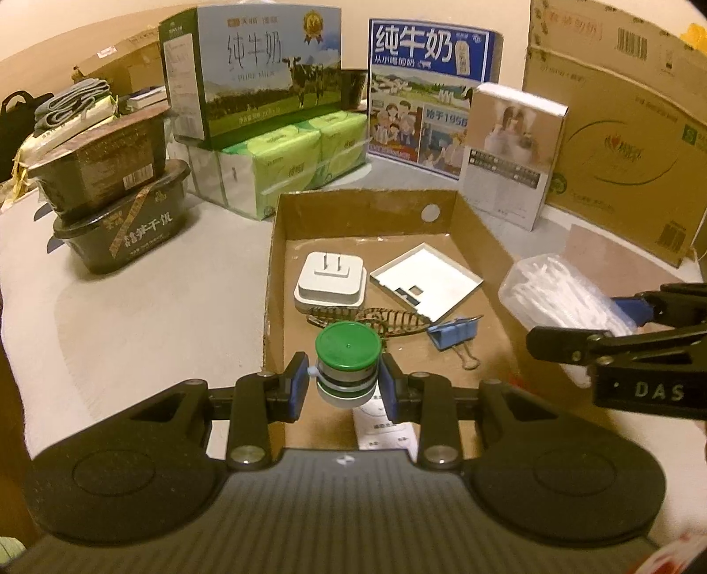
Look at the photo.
the depth at the white product box at pixel x=513, y=155? Answer in mm. No need to be exact. Digits only.
384

Determine whether the small green-capped bottle at pixel x=348, y=362 is positioned farther from the camera than the white plug adapter at pixel x=330, y=283.
no

Determine whether the white square lid at pixel x=427, y=281 is positioned farther from the camera than the blue binder clip at pixel x=455, y=334.
yes

